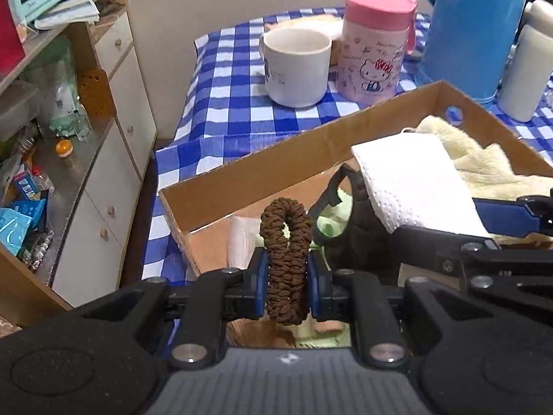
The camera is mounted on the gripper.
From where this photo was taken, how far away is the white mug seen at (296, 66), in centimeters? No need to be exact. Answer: around 37 centimeters
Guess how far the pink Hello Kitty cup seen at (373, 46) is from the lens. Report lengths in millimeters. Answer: around 373 millimeters
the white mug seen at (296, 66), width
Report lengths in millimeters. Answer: around 78 millimeters
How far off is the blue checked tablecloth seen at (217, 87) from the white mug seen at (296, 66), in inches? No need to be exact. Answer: around 5 inches
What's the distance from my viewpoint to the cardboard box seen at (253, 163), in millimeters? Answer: around 275 millimeters
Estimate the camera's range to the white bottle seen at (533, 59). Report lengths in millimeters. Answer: around 359 millimeters
